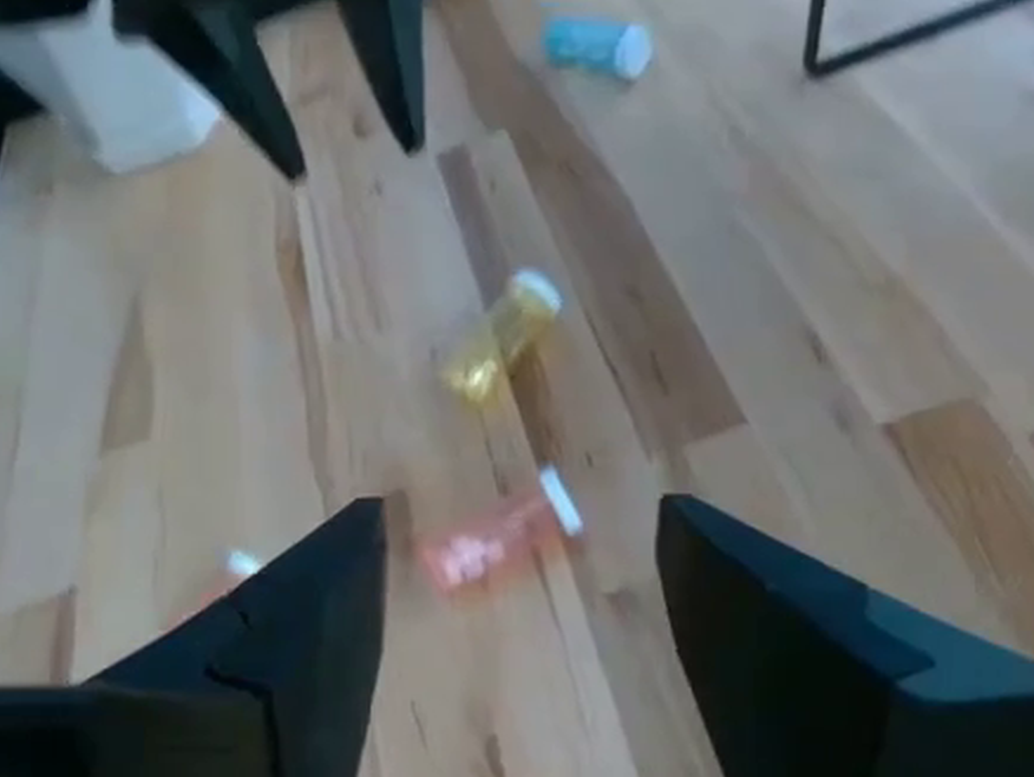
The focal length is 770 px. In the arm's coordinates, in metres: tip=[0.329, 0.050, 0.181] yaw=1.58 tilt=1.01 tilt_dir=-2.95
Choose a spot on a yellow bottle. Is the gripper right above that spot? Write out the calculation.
Yellow bottle: pixel (496, 343)
Going straight down, the gripper lands at: (649, 762)
Offset right in the image ≈ -0.044 m
Offset up in the image ≈ 0.181 m
Image right, in the arm's axes = (cos(yaw), sin(yaw)) = (cos(1.58), sin(1.58)) = (-0.009, 1.000)
Image up, in the arm's axes = (-sin(yaw), cos(yaw)) = (-1.000, -0.009)
Move = offset right × image right + offset up × image up = -0.044 × (-0.009, 1.000) + 0.181 × (-1.000, -0.009) = (-0.181, -0.046) m
New position = tip + move = (0.329, 0.050) + (-0.181, -0.046) = (0.148, 0.004) m
Length of the move = √((-0.181)² + (-0.046)²) = 0.187 m
Lined up (within 0.02 m)? 0.187 ≥ 0.02, so no
